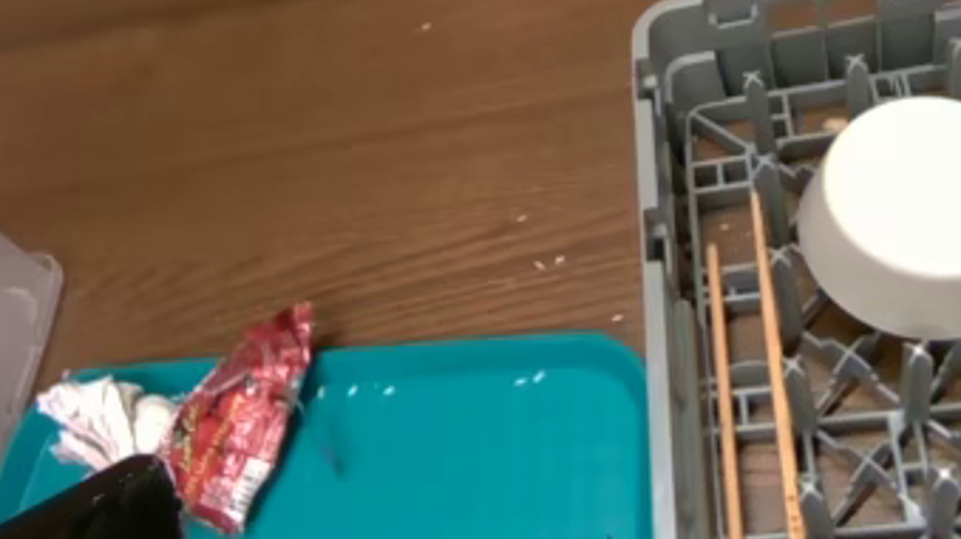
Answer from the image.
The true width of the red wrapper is 2 inches.
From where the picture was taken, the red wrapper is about 20 inches away.
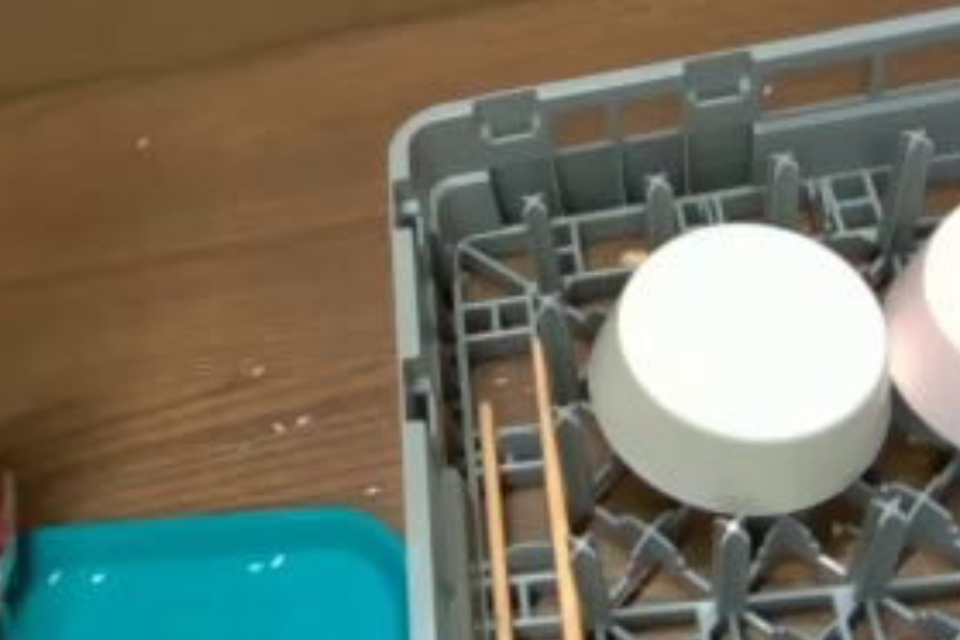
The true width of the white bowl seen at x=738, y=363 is 4 inches.
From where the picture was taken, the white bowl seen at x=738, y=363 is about 16 inches away.
